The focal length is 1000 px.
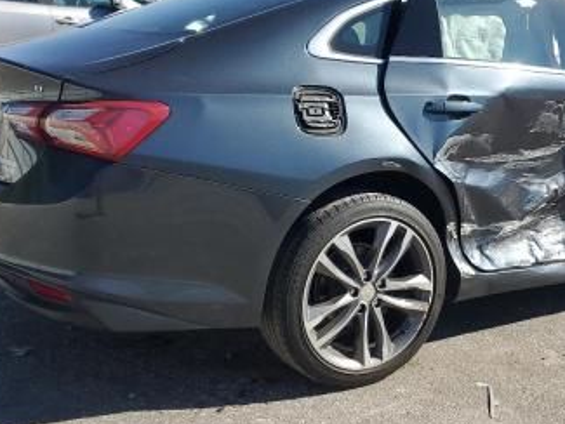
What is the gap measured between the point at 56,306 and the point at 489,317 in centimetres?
212

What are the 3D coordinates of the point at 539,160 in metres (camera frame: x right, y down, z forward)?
(1.11, -0.22, 4.25)

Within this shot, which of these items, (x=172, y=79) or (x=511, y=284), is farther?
(x=511, y=284)

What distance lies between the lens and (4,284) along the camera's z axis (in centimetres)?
378

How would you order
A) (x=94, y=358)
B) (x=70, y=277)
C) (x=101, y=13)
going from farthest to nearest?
(x=101, y=13) > (x=94, y=358) > (x=70, y=277)

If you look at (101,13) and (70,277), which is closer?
(70,277)

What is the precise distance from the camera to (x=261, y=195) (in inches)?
140

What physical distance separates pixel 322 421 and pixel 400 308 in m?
0.59

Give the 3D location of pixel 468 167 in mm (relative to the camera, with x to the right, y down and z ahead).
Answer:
(756, -181, 4042)

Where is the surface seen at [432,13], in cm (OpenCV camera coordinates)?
(62, -82, 412)

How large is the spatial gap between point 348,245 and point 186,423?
87 cm

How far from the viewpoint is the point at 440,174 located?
3964mm

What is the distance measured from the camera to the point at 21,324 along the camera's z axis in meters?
4.54

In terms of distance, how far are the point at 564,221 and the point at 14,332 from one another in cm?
245

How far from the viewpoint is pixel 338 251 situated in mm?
3764

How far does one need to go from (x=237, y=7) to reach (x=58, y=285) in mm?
1320

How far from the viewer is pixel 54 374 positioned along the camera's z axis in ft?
13.2

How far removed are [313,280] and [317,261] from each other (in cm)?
10

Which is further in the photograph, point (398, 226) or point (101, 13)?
point (101, 13)

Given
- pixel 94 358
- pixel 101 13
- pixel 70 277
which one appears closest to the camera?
pixel 70 277

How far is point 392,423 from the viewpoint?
3.59 m

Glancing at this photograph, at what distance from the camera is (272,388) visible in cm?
388

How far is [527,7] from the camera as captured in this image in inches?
173
